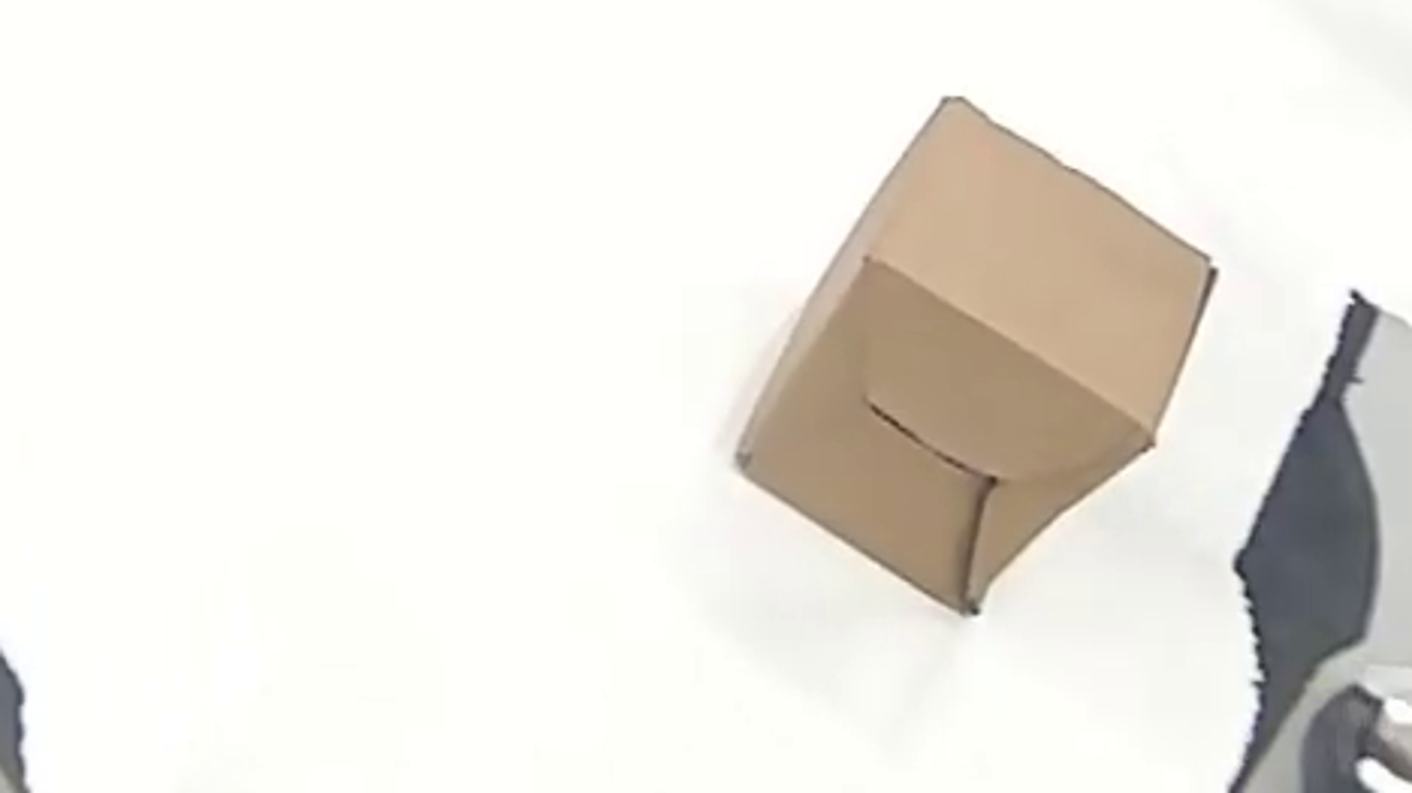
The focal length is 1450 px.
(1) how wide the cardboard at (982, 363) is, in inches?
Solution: I'd estimate 3.2 in.
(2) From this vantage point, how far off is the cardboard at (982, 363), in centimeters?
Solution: 33.2 cm, roughly.
